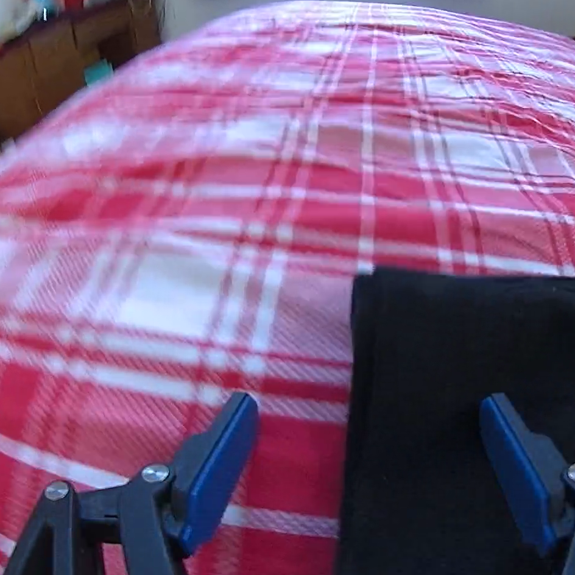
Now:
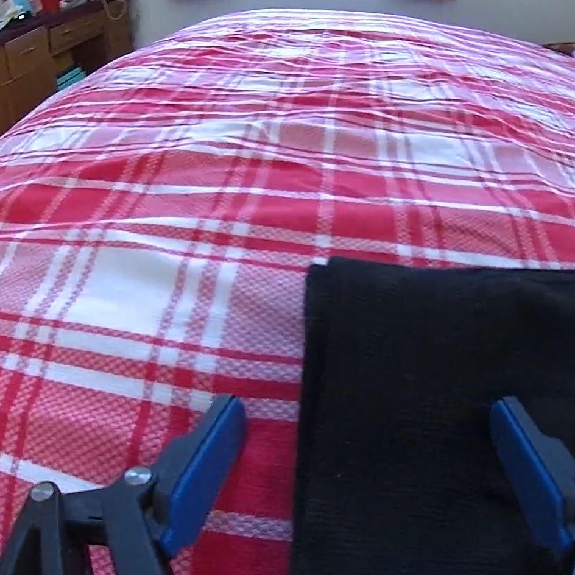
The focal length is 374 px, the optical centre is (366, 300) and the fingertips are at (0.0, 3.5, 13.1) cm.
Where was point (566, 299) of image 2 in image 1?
out of view
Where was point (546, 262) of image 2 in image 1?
out of view
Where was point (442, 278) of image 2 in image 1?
[482, 285]
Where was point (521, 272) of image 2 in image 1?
[557, 281]
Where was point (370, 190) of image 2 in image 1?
[410, 193]
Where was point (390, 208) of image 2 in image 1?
[430, 212]
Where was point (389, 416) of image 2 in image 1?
[432, 421]
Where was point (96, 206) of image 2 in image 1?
[137, 208]
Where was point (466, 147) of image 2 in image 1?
[502, 149]
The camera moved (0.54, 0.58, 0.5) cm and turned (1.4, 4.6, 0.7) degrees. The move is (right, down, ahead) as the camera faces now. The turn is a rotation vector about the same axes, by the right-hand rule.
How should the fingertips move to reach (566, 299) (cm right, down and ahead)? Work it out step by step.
Match in image 1: out of view, so can't triangulate
Estimated depth ≈ 14.1 cm
Right of the camera ≈ 8.4 cm
Down from the camera ≈ 0.0 cm
From the fingertips = (right, down, depth) - fingertips = (8.4, 0.0, 14.1) - (0.0, 3.5, 13.1) = (8.4, -3.5, 1.0) cm
Would the fingertips close on that exact spot? no
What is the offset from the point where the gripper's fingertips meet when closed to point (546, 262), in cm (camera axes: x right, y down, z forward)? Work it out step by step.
Match in image 1: out of view, so can't triangulate
Estimated depth ≈ 18.7 cm
Right of the camera ≈ 9.9 cm
Down from the camera ≈ -2.1 cm
From the fingertips = (right, down, depth) - fingertips = (9.9, -2.1, 18.7) - (0.0, 3.5, 13.1) = (9.9, -5.6, 5.6) cm
Would the fingertips close on that exact spot? no
